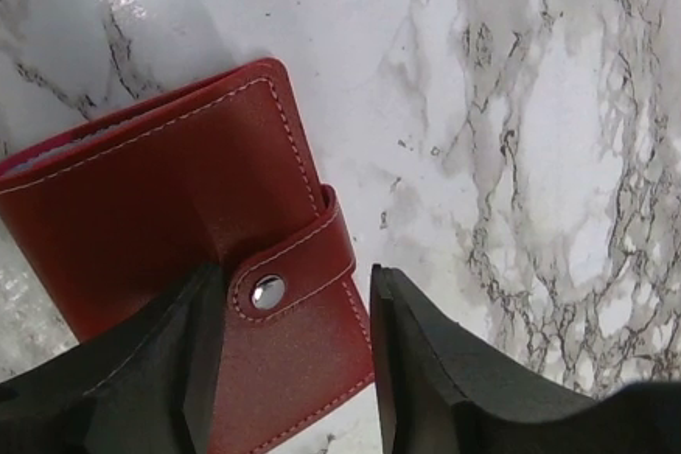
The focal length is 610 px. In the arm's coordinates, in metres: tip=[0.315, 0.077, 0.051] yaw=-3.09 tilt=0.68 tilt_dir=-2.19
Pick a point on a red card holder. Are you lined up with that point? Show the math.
Red card holder: at (192, 176)
Spot straight below the gripper: (286, 270)
Offset right in the image ≈ -0.022 m
Offset up in the image ≈ 0.028 m
Image right, in the arm's axes = (cos(yaw), sin(yaw)) = (cos(-3.09), sin(-3.09)) = (-0.999, -0.052)
Image up, in the arm's axes = (-sin(yaw), cos(yaw)) = (0.052, -0.999)
Move = offset right × image right + offset up × image up = -0.022 × (-0.999, -0.052) + 0.028 × (0.052, -0.999) = (0.023, -0.027) m
Target = tip + move = (0.315, 0.077) + (0.023, -0.027) = (0.338, 0.050) m
Distance to move = √(0.023² + (-0.027)²) = 0.035 m
Lined up (within 0.02 m)? 0.035 ≥ 0.02, so no
